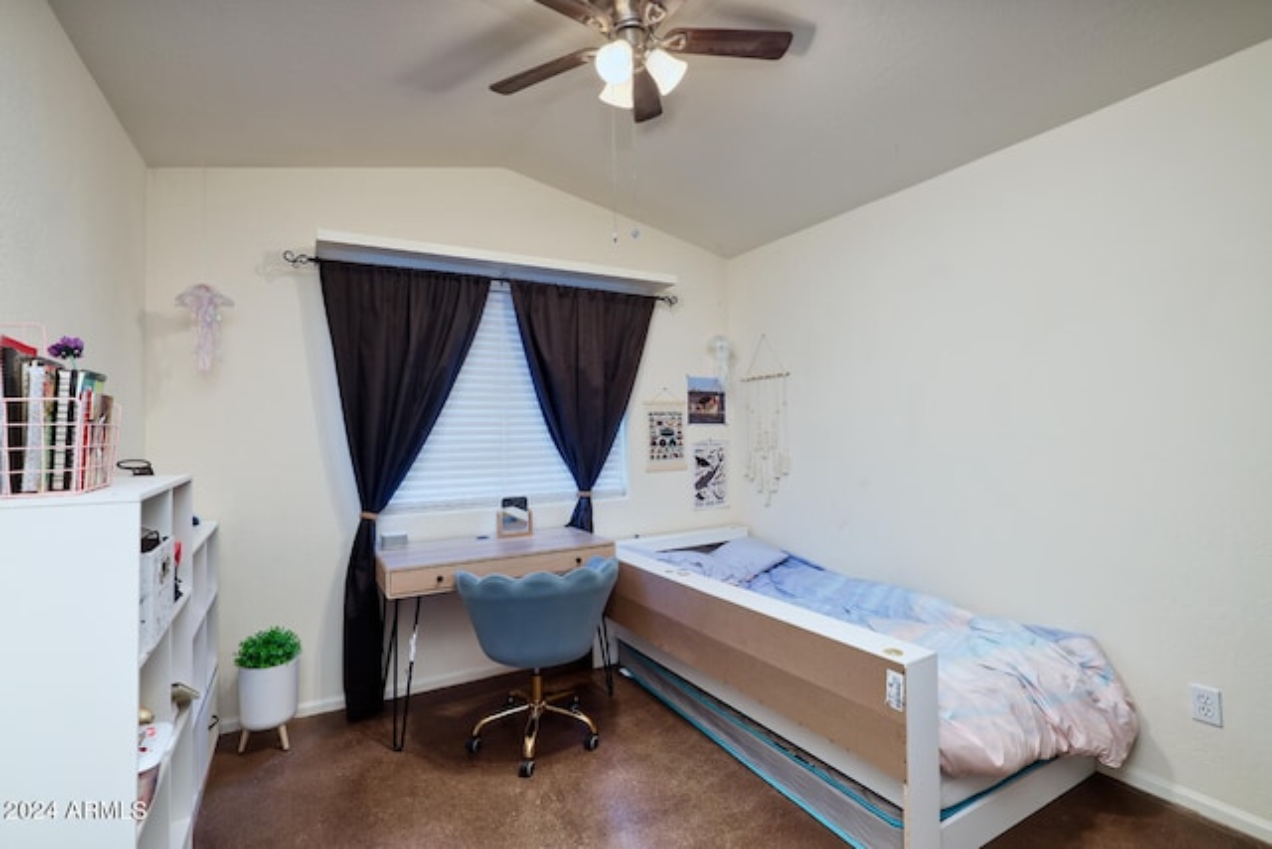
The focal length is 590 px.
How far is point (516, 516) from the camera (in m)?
3.080
